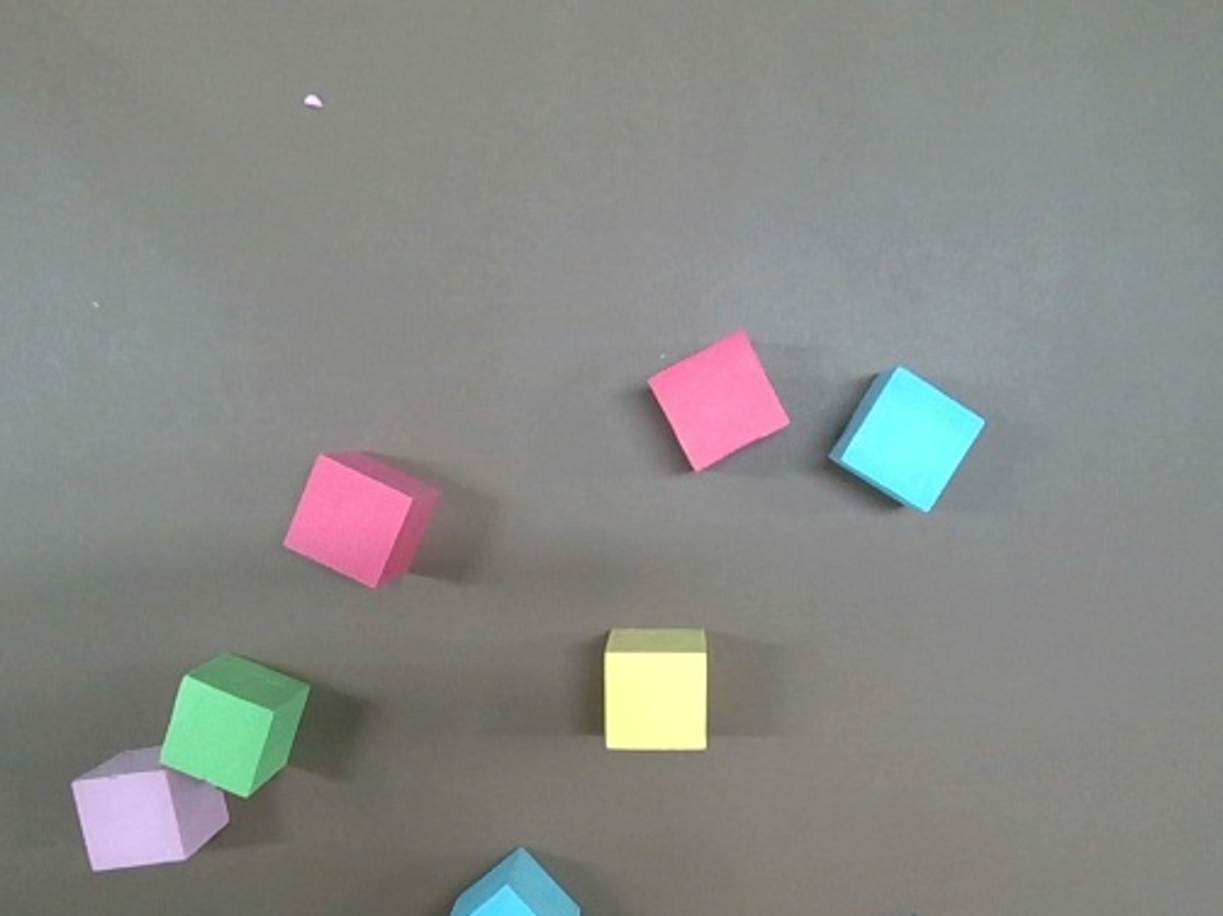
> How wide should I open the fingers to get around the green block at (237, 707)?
Just about 7.2 cm.
